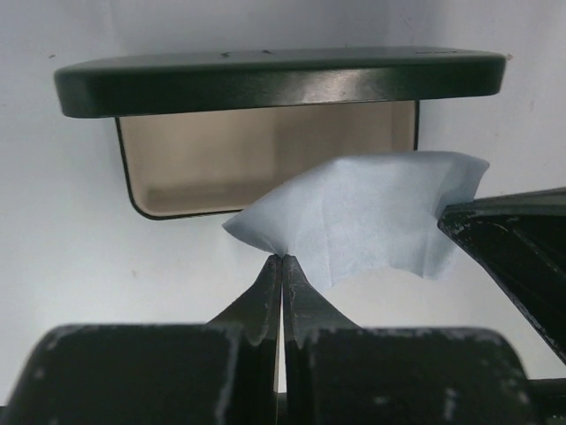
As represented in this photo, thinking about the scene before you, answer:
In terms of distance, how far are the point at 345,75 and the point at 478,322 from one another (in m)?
0.239

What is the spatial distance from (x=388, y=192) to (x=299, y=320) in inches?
4.03

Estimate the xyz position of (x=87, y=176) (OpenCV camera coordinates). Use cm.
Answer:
(-11.0, -2.2, 19.1)

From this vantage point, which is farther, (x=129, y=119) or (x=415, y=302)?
(x=415, y=302)

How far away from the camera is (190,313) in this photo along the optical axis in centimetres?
22.6

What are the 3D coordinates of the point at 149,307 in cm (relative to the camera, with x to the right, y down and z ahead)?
(-8.8, 5.9, 22.0)

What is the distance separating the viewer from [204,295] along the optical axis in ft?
0.735

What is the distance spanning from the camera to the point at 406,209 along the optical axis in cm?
16.9

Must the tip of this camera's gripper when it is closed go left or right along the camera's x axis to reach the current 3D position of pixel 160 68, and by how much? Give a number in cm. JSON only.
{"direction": "left", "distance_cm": 3.8}

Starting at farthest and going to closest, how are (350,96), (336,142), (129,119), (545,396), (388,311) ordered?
(545,396) > (388,311) > (336,142) > (129,119) > (350,96)

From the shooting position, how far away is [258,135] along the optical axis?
0.650 feet

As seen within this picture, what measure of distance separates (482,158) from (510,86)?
46mm

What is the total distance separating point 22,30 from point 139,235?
0.116 metres

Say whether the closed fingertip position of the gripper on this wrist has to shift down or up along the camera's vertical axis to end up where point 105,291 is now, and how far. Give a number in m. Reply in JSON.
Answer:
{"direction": "down", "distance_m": 0.029}

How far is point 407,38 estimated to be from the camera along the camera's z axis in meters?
0.197

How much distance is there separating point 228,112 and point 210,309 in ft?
0.412

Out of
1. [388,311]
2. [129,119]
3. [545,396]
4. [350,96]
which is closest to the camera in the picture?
[350,96]

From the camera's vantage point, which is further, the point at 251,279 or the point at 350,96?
the point at 251,279

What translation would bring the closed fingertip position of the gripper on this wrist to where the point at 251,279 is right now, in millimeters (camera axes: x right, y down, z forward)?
(-21, 24, 76)

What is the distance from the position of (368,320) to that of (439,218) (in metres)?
0.112

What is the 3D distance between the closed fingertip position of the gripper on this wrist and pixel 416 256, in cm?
7.7

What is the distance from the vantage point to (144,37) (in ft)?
0.576

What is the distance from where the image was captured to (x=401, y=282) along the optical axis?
246 millimetres

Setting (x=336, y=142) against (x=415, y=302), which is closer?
(x=336, y=142)

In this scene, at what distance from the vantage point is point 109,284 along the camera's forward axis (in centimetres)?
21.1

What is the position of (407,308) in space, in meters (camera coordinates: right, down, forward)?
(0.089, 0.069, 0.253)

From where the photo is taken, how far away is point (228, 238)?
0.705 ft
